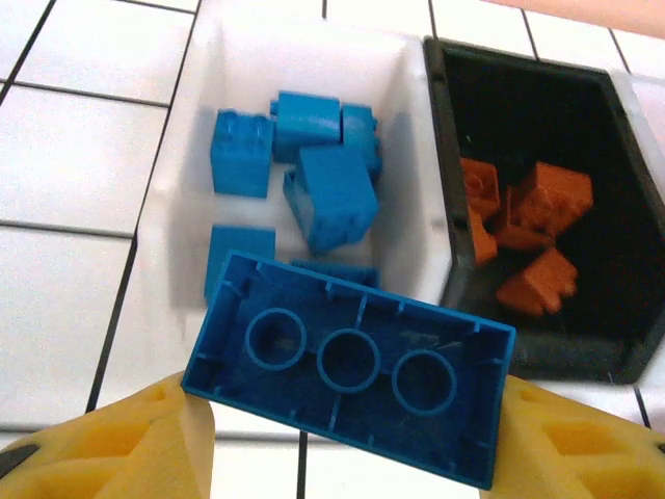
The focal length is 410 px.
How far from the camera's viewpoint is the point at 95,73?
0.275 meters

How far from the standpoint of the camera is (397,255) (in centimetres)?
19.9

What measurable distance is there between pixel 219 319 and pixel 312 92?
0.658 ft

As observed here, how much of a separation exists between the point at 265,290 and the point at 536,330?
0.207 meters

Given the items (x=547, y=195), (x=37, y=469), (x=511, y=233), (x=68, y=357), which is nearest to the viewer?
(x=37, y=469)

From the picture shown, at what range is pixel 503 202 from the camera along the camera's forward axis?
0.260m

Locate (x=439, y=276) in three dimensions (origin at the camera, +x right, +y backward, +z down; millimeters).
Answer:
(44, -168, 10)

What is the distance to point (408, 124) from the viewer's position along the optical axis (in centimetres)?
20.7

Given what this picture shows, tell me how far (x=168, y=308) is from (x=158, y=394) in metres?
0.088

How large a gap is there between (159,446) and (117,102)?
26.7 centimetres

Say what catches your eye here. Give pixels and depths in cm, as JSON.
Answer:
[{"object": "blue brick", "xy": [348, 364], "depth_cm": 8.4}]

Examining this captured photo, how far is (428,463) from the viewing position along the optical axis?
7.6 centimetres

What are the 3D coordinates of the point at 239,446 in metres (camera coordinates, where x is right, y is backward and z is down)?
(-0.043, -0.191, 0.091)

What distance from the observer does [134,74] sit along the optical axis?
0.920 feet

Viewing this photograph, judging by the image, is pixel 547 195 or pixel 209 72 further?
pixel 547 195

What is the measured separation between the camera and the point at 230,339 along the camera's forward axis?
0.092 metres

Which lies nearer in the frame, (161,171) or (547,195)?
(161,171)

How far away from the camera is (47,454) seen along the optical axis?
62 mm
